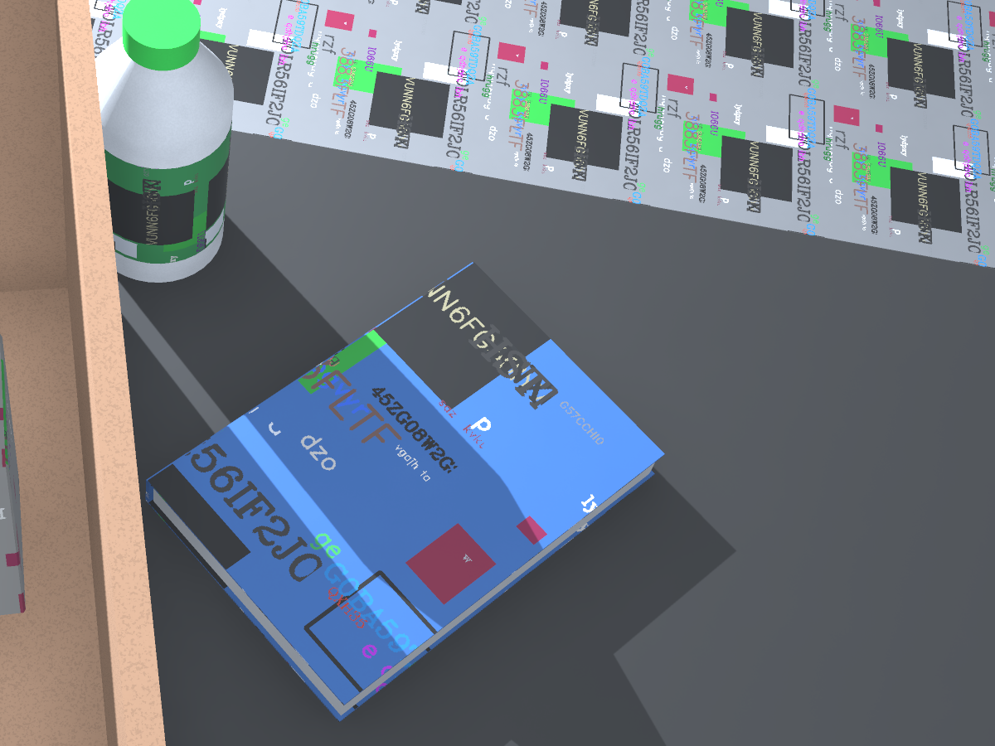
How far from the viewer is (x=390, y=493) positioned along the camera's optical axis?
775 mm

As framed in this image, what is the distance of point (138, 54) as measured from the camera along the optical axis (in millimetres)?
727

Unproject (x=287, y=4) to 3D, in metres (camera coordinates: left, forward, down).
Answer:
(0.212, 1.893, -0.373)

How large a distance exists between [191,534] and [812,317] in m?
0.31

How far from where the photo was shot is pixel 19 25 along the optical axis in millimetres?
671

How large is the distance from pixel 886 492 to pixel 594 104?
1.11 m

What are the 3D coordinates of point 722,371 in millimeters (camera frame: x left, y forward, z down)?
(-103, 858, -1)

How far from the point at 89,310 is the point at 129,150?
0.20 meters

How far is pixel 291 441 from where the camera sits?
77.9 centimetres

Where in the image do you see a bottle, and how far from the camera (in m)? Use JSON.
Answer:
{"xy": [164, 141], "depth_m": 0.748}

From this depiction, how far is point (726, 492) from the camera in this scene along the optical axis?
82.5cm

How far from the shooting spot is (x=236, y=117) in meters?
1.81

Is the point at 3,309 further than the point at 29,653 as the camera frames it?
Yes

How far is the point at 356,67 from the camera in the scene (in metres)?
1.87

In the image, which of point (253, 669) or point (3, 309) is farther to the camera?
point (3, 309)

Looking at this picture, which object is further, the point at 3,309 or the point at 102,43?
the point at 102,43

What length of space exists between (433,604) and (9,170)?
0.24 metres

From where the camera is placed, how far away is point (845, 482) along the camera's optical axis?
32.98 inches
